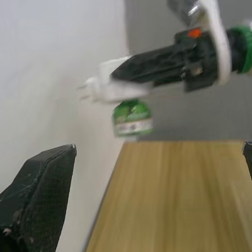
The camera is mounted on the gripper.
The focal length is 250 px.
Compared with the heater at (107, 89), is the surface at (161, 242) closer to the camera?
no
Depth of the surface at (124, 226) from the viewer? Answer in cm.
roughly 40.2 centimetres
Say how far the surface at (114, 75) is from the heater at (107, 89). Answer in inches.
roughly 0.5 inches
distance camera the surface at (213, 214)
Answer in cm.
roughly 40.9 centimetres
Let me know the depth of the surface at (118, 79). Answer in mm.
roughly 219 millimetres
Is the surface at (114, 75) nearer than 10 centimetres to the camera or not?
no
